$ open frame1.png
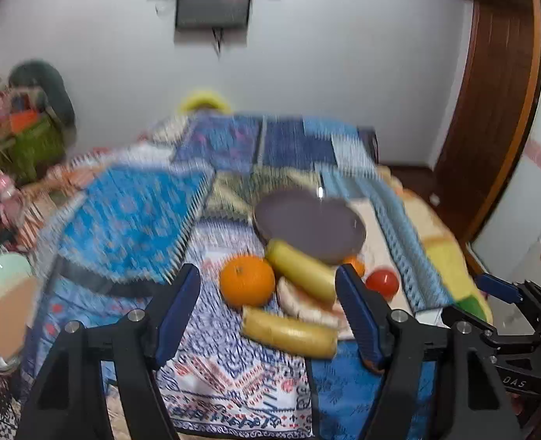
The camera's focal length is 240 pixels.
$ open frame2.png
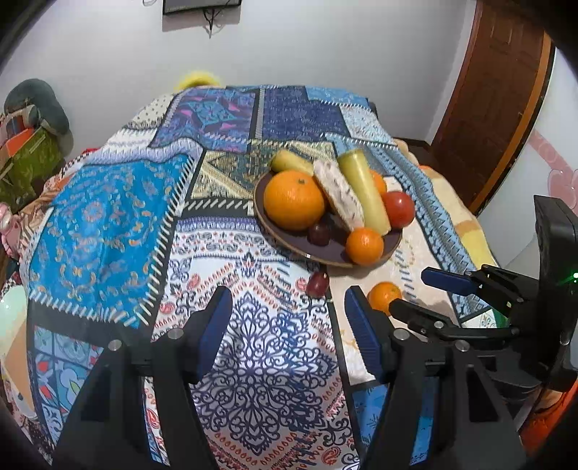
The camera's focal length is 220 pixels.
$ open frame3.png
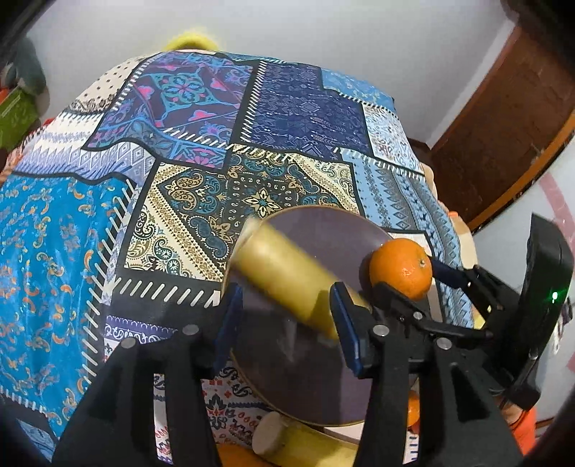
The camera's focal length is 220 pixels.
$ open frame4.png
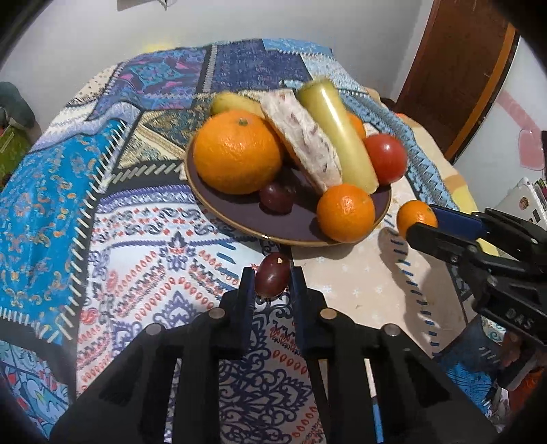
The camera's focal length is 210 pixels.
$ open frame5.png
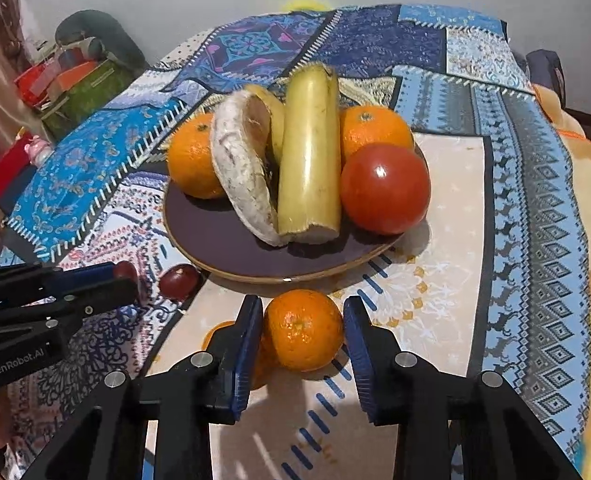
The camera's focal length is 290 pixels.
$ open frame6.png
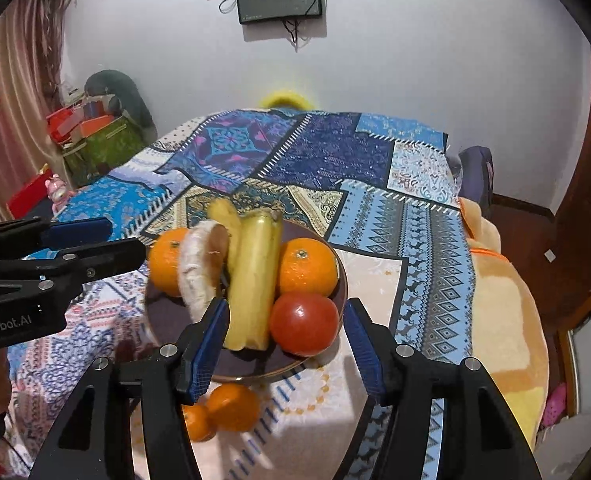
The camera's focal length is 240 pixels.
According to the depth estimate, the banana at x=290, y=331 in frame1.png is 9.1 in from the camera.
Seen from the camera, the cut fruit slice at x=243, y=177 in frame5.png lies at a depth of 5.9 in.
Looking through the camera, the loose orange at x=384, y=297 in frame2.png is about 7.5 in away.
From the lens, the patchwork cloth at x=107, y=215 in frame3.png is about 5.4 in away.
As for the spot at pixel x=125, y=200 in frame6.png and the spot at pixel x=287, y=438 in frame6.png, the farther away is the spot at pixel x=125, y=200 in frame6.png.
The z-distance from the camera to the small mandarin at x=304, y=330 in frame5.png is 4.6 in.
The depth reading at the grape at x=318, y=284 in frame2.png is 8.1 in.
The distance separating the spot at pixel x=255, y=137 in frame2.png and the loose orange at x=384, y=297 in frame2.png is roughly 14.2 in.
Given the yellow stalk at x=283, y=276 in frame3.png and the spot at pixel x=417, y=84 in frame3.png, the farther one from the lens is the spot at pixel x=417, y=84 in frame3.png.
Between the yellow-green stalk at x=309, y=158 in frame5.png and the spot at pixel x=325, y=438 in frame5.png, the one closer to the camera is the spot at pixel x=325, y=438 in frame5.png.
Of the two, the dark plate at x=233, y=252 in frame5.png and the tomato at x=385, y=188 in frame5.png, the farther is the dark plate.
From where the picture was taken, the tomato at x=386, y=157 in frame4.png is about 6.1 in away.
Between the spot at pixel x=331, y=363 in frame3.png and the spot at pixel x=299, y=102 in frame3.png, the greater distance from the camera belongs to the spot at pixel x=299, y=102 in frame3.png.
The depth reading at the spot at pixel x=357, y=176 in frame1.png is 22.9 in.
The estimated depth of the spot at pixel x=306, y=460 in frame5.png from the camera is 4.3 in.
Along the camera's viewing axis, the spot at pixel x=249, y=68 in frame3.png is 13.0 in out.
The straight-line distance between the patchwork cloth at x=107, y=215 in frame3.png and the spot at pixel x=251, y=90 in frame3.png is 11.5 in.
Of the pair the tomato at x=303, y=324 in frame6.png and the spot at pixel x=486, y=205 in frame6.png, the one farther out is the spot at pixel x=486, y=205 in frame6.png.
